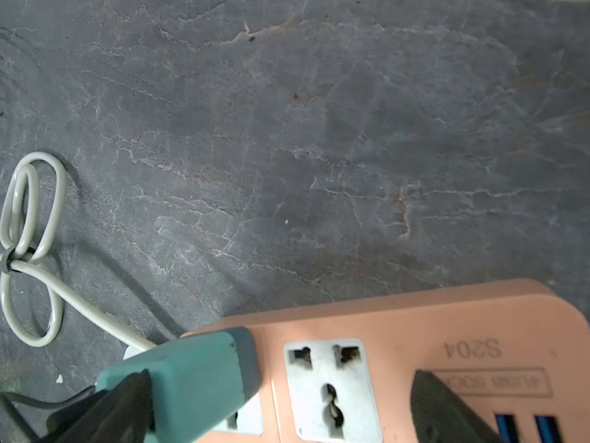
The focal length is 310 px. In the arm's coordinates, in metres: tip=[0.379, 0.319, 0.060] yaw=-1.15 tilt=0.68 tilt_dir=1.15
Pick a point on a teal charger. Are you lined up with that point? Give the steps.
Teal charger: pixel (194, 391)
Spot straight below the gripper: (317, 356)
Offset right in the image ~ -0.029 m
Offset up in the image ~ -0.004 m
Image right, in the arm's axes = (cos(yaw), sin(yaw)) = (cos(-1.15), sin(-1.15)) = (0.408, -0.913)
Image up, in the arm's axes = (-sin(yaw), cos(yaw)) = (0.913, 0.408)
Move = offset right * image right + offset up * image up = -0.029 * (0.408, -0.913) + (-0.004) * (0.913, 0.408) = (-0.015, 0.025) m
New position = tip + move = (0.379, 0.319) + (-0.015, 0.025) = (0.364, 0.344) m
Length of the move = sqrt((-0.015)**2 + 0.025**2) = 0.029 m
Lined up (within 0.02 m)? 0.029 >= 0.02, so no
